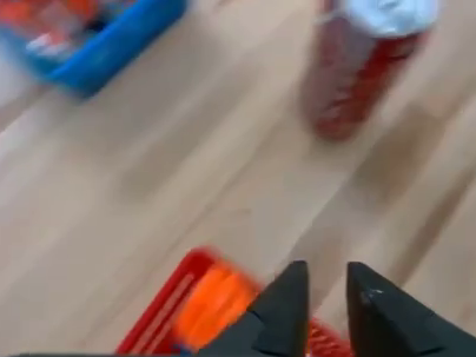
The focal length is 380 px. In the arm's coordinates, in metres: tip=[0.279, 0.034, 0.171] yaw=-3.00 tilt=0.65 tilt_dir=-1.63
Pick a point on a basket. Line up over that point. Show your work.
Basket: pixel (150, 339)
Where the gripper would land: (274, 310)
Gap right in the image ≈ -0.077 m
Gap up in the image ≈ -0.019 m
Image right, in the arm's axes = (cos(yaw), sin(yaw)) = (cos(-3.00), sin(-3.00)) = (-0.990, -0.141)
Image up, in the arm's axes = (-sin(yaw), cos(yaw)) = (0.141, -0.990)
Move = gap right × image right + gap up × image up = -0.077 × (-0.990, -0.141) + (-0.019) × (0.141, -0.990) = (0.074, 0.030) m
Target = tip + move = (0.279, 0.034) + (0.074, 0.030) = (0.353, 0.064) m
Length of the move = √(0.074² + 0.030²) = 0.080 m
Lined up before the move (within 0.02 m)? 0.080 ≥ 0.02, so no
